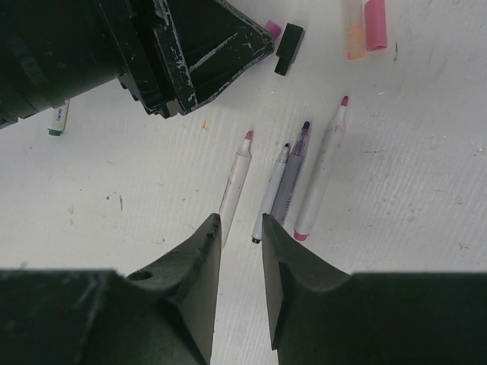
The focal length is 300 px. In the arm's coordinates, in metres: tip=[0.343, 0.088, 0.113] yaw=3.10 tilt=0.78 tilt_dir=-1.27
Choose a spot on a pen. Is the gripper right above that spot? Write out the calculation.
Pen: pixel (276, 176)
Going straight down, the gripper lands at: (278, 190)
Error right in the picture ≈ -0.001 m
Error up in the picture ≈ 0.010 m
Picture right, in the arm's axes = (cos(yaw), sin(yaw)) = (cos(3.10), sin(3.10)) = (-0.999, 0.042)
Picture up, in the arm's axes = (-sin(yaw), cos(yaw)) = (-0.042, -0.999)
Move = error right * picture right + error up * picture up = -0.001 * (-0.999, 0.042) + 0.010 * (-0.042, -0.999) = (0.001, -0.010) m
Goal = tip + move = (0.343, 0.088) + (0.001, -0.010) = (0.344, 0.078) m
Distance to move = sqrt(0.001^2 + (-0.010)^2) = 0.010 m
Lined up (within 0.02 m)? 0.010 < 0.02, so yes
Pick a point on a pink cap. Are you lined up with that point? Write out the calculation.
Pink cap: pixel (376, 30)
Going straight down, the gripper lands at: (278, 190)
Error right in the picture ≈ 0.063 m
Error up in the picture ≈ 0.110 m
Picture right, in the arm's axes = (cos(yaw), sin(yaw)) = (cos(3.10), sin(3.10)) = (-0.999, 0.042)
Picture up, in the arm's axes = (-sin(yaw), cos(yaw)) = (-0.042, -0.999)
Move = error right * picture right + error up * picture up = 0.063 * (-0.999, 0.042) + 0.110 * (-0.042, -0.999) = (-0.068, -0.107) m
Goal = tip + move = (0.343, 0.088) + (-0.068, -0.107) = (0.275, -0.019) m
Distance to move = sqrt((-0.068)^2 + (-0.107)^2) = 0.127 m
Lined up (within 0.02 m)? 0.127 >= 0.02, so no
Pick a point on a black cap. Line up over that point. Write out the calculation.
Black cap: pixel (291, 39)
Going straight down, the gripper lands at: (278, 190)
Error right in the picture ≈ 0.008 m
Error up in the picture ≈ 0.108 m
Picture right, in the arm's axes = (cos(yaw), sin(yaw)) = (cos(3.10), sin(3.10)) = (-0.999, 0.042)
Picture up, in the arm's axes = (-sin(yaw), cos(yaw)) = (-0.042, -0.999)
Move = error right * picture right + error up * picture up = 0.008 * (-0.999, 0.042) + 0.108 * (-0.042, -0.999) = (-0.013, -0.108) m
Goal = tip + move = (0.343, 0.088) + (-0.013, -0.108) = (0.330, -0.020) m
Distance to move = sqrt((-0.013)^2 + (-0.108)^2) = 0.109 m
Lined up before moving (within 0.02 m)? 0.109 >= 0.02, so no
